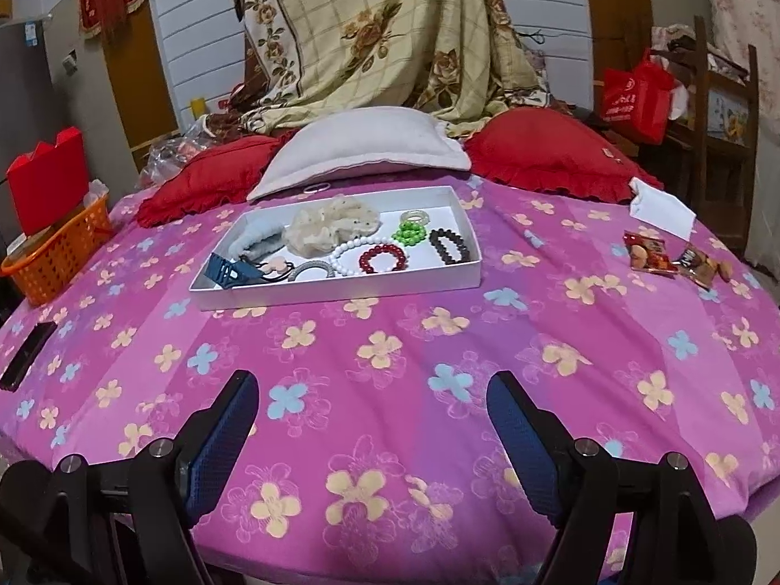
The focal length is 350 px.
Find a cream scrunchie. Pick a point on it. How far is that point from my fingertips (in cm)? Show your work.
Where the fingertips would meet: pixel (370, 380), depth ~ 12.9 cm
Cream scrunchie: pixel (334, 226), depth ~ 44.5 cm
Ahead = object depth - fingertip depth = 44.5 - 12.9 = 31.6 cm
Right of the fingertips ~ -4.5 cm
Down from the fingertips ~ -11.3 cm
Total distance = sqrt(ahead**2 + right**2 + down**2) = sqrt(31.6**2 + (-4.5)**2 + (-11.3)**2) = 33.9 cm
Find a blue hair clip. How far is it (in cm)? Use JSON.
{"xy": [229, 271], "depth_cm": 36.4}
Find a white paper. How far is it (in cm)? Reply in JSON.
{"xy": [661, 212], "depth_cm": 39.4}
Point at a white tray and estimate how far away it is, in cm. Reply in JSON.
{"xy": [342, 289], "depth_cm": 36.1}
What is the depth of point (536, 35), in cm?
92.8
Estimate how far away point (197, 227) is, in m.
0.617
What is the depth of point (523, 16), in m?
0.902
